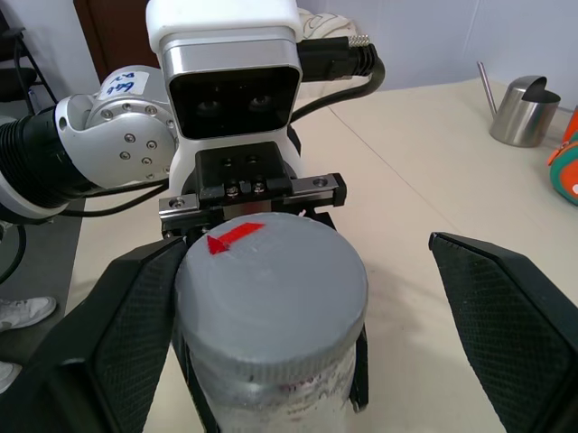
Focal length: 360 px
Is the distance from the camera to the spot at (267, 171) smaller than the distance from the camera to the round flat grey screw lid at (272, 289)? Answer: No
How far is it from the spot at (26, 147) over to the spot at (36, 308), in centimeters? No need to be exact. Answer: Approximately 107 cm
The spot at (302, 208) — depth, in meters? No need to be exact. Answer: Approximately 0.15 m
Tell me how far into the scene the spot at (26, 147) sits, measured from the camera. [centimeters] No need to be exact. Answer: Approximately 21 cm
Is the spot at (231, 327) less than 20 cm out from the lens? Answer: Yes
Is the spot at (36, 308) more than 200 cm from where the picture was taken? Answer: No
